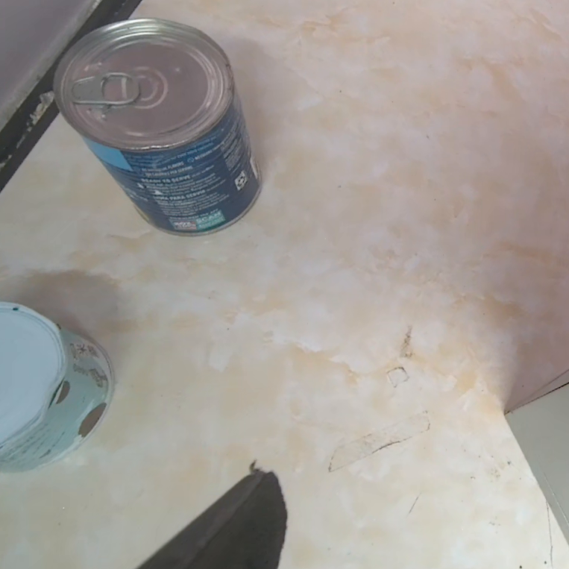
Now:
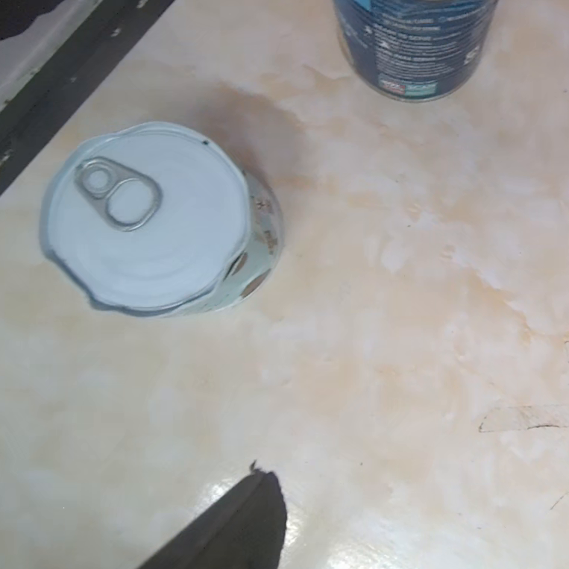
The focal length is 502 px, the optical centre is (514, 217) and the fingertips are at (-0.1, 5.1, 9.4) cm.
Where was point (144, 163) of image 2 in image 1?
out of view
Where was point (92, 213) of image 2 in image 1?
out of view
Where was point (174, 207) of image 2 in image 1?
out of view
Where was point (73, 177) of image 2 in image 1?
out of view
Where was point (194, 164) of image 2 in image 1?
[6, 327]
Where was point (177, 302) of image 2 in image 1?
[6, 439]
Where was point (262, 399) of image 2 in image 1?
[118, 518]
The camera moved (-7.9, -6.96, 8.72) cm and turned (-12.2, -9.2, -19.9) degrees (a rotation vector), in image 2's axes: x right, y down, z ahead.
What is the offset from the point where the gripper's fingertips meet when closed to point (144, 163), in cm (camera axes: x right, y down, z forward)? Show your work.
Same point in image 1: out of view, so can't triangulate
Estimated depth ~ 20.5 cm
Right of the camera ~ -15.2 cm
Down from the camera ~ -2.0 cm
Offset = (right, down, depth) - fingertips = (-15.2, -2.0, 20.5) - (-0.1, 5.1, 9.4) = (-15.1, -7.1, 11.1) cm
Between the fingers? no
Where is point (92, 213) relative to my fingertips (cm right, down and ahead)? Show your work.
Same point in image 1: out of view, so can't triangulate
Estimated depth ~ 19.8 cm
Right of the camera = (x - centre x) * depth / focal length = (92 - 514) * 19.8 / 502 = -16.6 cm
Down from the camera = (y - centre y) * depth / focal length = (213 - 217) * 19.8 / 502 = -0.2 cm
Offset = (right, down, depth) - fingertips = (-16.6, -0.2, 19.8) - (-0.1, 5.1, 9.4) = (-16.5, -5.3, 10.4) cm
Between the fingers? no
